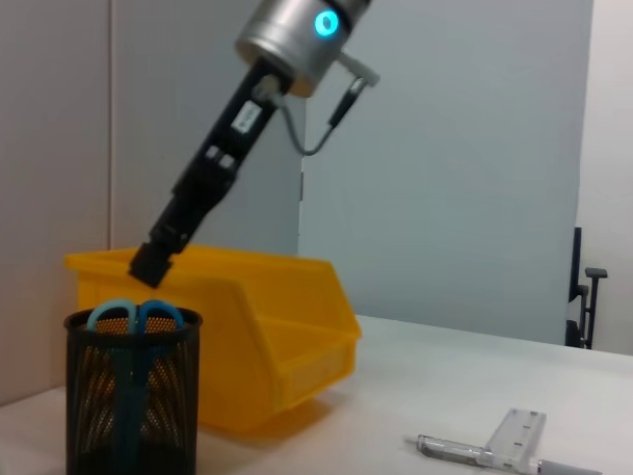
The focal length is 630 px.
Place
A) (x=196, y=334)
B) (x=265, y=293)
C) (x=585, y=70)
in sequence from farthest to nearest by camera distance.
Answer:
(x=585, y=70) > (x=265, y=293) > (x=196, y=334)

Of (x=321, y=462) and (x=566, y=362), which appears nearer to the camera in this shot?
(x=321, y=462)

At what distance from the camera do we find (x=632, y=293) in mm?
2453

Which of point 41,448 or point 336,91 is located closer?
point 41,448

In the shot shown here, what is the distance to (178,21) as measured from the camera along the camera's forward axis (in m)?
0.68

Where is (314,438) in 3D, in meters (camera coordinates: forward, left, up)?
(0.484, 0.002, -0.153)

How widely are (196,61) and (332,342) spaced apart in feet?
1.22

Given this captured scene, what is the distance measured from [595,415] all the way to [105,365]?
0.42 meters

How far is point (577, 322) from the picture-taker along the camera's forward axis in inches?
98.02

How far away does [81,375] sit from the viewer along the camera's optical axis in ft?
1.20

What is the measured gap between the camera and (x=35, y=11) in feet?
1.70

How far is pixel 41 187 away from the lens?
0.54 meters

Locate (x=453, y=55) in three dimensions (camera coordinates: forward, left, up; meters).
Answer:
(0.924, -0.198, 0.263)

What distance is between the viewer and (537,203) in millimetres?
919

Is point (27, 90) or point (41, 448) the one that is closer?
point (41, 448)

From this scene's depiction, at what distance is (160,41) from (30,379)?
1.163 ft

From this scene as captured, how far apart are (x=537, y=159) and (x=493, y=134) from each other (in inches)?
2.83

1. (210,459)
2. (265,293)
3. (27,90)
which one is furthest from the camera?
(265,293)

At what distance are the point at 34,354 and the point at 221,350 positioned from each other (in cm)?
18.6

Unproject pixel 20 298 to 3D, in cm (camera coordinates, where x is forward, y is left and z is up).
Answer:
(52.4, 24.5, -5.1)

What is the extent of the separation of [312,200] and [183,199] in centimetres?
60.1

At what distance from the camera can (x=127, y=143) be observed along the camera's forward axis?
622 mm

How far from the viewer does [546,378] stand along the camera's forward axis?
2.173 ft
